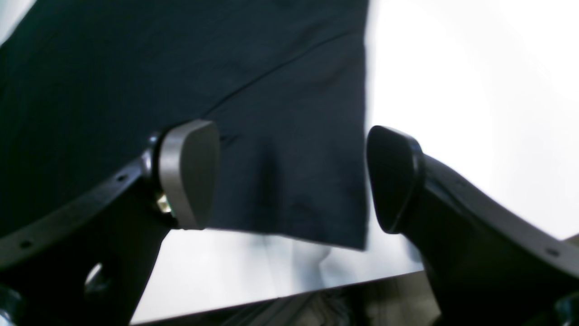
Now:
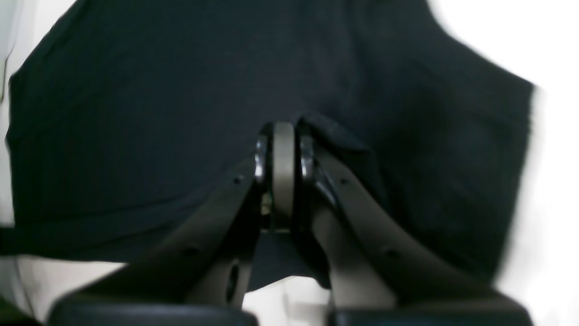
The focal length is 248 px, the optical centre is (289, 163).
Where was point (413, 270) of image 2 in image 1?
on the gripper
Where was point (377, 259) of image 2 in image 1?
on the gripper
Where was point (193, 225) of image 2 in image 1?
on the gripper
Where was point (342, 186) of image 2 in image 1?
on the gripper
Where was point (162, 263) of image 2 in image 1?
on the gripper
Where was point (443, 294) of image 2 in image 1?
on the gripper
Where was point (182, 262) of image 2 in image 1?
on the gripper
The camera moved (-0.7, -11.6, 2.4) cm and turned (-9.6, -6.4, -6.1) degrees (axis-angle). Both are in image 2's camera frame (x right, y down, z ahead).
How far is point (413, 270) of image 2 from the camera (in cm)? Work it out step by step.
Match in image 1: it moves with the camera, so can't triangulate
Depth ≈ 5.2 cm
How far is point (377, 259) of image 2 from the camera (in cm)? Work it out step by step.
Match in image 1: it moves with the camera, so can't triangulate
Depth ≈ 5.5 cm
